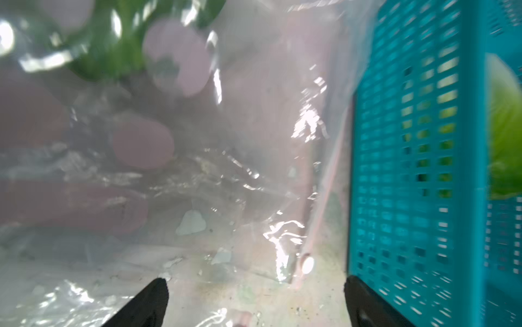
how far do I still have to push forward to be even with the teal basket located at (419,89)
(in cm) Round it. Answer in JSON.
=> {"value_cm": 9}
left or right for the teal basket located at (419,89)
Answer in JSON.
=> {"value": "right"}
